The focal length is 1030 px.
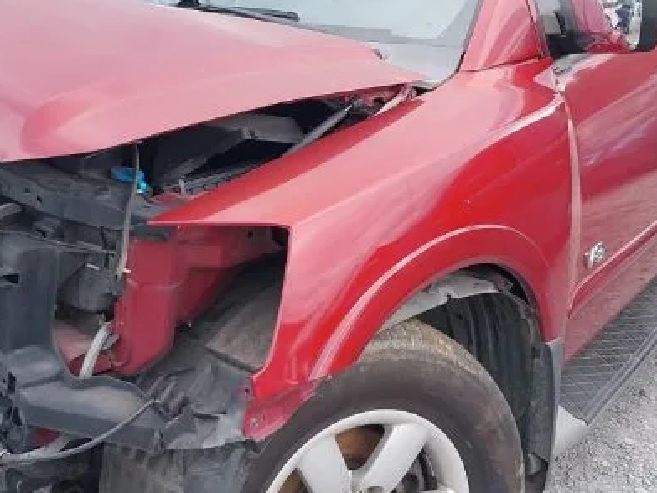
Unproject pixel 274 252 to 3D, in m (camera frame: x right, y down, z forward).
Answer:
(-0.12, 0.01, 2.22)

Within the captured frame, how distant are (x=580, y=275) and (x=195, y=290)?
133 centimetres

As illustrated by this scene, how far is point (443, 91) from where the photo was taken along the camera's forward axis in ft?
8.07

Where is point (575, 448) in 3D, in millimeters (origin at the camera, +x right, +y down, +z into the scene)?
(862, 702, 3640)

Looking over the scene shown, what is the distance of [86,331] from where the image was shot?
218 cm

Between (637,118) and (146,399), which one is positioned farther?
(637,118)

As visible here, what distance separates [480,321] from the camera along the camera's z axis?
8.92 ft

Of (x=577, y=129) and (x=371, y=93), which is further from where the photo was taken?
(x=577, y=129)

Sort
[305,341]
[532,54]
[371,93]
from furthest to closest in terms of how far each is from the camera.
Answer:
[532,54], [371,93], [305,341]

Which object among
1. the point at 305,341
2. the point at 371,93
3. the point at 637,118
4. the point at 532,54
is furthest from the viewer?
the point at 637,118

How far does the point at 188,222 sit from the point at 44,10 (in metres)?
0.66

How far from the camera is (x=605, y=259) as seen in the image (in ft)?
10.6

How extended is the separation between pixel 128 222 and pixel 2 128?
29 centimetres

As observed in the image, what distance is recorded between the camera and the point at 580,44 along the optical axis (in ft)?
8.99

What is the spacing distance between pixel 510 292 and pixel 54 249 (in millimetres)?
1150

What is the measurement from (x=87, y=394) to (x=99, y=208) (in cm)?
36

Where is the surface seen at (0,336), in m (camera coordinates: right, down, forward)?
(-0.67, 0.18, 2.10)

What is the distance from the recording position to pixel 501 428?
247 centimetres

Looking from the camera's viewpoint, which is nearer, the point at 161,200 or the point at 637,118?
the point at 161,200

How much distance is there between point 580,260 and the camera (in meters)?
2.99

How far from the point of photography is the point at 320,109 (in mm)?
2280

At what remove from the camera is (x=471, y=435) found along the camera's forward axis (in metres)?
2.41

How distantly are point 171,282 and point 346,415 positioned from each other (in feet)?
1.49
